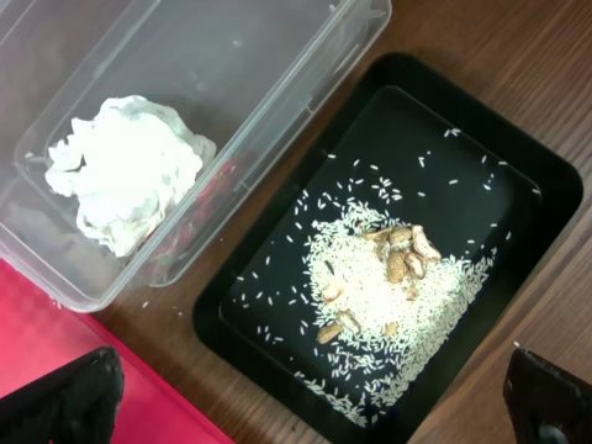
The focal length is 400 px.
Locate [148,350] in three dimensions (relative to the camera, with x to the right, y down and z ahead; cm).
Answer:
(-12.6, 11.0, 34.7)

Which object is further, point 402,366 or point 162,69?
point 162,69

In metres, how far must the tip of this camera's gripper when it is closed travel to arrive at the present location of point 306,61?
0.204

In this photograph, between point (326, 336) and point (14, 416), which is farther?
point (326, 336)

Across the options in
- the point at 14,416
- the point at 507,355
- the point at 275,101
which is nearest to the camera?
the point at 14,416

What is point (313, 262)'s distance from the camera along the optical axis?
33.3cm

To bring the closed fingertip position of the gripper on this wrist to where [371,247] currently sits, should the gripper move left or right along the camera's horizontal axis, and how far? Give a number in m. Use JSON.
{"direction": "right", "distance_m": 0.059}

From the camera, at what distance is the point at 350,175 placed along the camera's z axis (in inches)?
13.16

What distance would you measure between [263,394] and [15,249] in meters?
0.210

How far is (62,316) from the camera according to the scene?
0.355 meters

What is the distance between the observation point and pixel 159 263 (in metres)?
0.300

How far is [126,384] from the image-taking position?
1.130 feet

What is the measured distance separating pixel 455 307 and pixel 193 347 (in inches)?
8.71

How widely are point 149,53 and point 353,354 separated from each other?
0.314m

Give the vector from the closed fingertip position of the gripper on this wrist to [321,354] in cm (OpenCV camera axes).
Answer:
(1.7, 7.5, 23.4)

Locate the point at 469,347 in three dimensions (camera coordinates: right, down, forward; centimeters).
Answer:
(13.3, 9.6, 30.1)

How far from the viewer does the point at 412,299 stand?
1.051 feet

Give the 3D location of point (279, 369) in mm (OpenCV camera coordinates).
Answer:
(-13, 122, 331)

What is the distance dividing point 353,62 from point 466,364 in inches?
10.52

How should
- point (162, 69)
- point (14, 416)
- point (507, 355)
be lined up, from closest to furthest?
point (14, 416), point (507, 355), point (162, 69)

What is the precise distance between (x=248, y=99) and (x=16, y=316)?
0.913 feet

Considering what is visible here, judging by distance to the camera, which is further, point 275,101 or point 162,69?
point 162,69

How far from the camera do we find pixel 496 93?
329 millimetres

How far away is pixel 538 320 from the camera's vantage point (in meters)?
0.316

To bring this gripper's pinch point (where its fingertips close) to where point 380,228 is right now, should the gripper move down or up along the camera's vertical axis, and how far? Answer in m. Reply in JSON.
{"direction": "up", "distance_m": 0.029}

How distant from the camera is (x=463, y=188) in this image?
0.324 meters

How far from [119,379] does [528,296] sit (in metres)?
0.321
